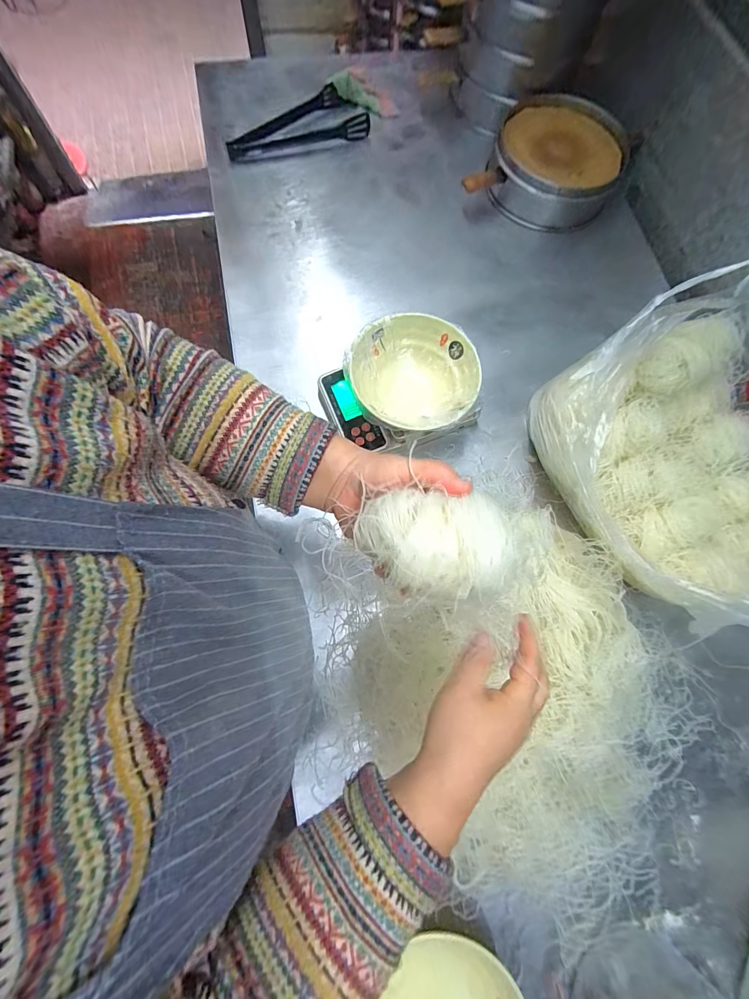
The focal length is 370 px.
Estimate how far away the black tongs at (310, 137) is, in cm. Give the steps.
Edge pixels: (225, 144), (369, 118)
Actual span ≈ 28.6 cm
Apparent span = √((369 − 225)² + (144 − 118)²) = 146 px
Distance from the camera = focal length × actual span / apparent span = 370 × 28.6 / 146 = 72.5 cm
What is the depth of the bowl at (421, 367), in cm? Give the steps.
Edge pixels: (344, 372), (482, 372)
Actual span ≈ 19.5 cm
Apparent span = 482 − 344 = 138 px
Distance from the camera = focal length × actual span / apparent span = 370 × 19.5 / 138 = 52.3 cm
